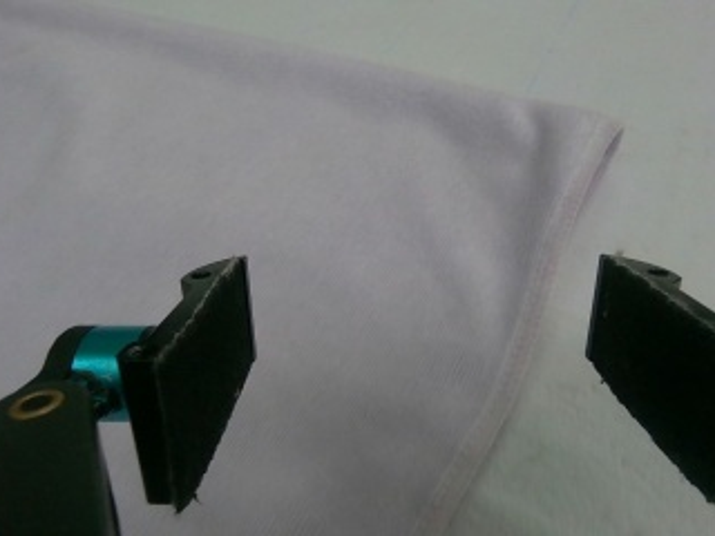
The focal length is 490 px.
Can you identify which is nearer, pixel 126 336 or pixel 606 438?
pixel 126 336

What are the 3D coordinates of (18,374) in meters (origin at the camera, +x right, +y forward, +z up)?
(-0.110, 0.160, -0.035)

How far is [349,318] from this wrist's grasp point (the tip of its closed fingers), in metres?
0.05

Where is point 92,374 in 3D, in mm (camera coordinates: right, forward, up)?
(-40, 75, -16)

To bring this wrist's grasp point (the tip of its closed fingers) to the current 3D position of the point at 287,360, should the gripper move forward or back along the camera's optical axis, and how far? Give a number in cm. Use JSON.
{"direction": "forward", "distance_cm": 3.7}

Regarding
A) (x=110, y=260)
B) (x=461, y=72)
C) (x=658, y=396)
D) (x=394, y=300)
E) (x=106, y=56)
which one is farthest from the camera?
(x=106, y=56)

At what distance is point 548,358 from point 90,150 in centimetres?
20.9

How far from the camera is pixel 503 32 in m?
0.23

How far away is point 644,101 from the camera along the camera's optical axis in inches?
7.48

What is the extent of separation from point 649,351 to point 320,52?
20.9cm

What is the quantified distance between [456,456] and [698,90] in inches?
6.91

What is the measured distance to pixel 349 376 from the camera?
0.14 meters

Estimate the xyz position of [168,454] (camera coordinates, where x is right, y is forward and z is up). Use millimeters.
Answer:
(-27, 69, -27)

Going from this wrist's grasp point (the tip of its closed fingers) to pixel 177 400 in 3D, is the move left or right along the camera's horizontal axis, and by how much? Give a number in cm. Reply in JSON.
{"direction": "left", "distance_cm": 3.8}

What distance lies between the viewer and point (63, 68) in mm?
264

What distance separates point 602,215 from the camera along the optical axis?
0.534ft

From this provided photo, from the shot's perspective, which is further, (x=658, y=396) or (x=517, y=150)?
(x=517, y=150)

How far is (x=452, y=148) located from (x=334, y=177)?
0.05m

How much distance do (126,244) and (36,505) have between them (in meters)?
0.15

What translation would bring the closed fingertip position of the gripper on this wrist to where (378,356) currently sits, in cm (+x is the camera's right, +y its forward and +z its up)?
(-0.5, 3.4, -2.0)

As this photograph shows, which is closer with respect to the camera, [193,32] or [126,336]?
[126,336]

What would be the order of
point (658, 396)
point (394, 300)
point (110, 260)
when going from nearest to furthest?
point (658, 396)
point (394, 300)
point (110, 260)

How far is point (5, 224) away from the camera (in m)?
0.20

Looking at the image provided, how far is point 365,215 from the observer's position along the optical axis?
0.18 m

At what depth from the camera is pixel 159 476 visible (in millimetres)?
70

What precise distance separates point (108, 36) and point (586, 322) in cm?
28.8

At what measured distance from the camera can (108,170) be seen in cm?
21.1
